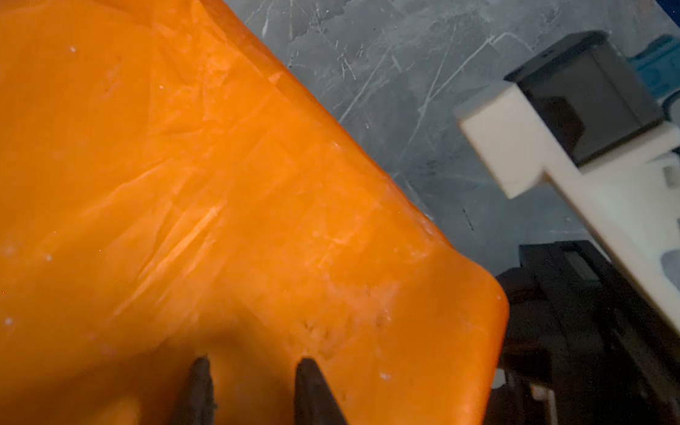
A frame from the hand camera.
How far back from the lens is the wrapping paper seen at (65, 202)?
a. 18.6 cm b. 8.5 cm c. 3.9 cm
b
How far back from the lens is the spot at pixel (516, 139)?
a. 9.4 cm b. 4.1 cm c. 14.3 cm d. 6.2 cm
c
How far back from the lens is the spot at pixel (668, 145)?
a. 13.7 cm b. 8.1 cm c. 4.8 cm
a
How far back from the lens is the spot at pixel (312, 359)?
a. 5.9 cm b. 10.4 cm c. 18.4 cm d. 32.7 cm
b
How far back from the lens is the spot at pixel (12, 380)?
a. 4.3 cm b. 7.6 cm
b
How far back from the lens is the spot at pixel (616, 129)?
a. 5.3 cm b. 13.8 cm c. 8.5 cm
b
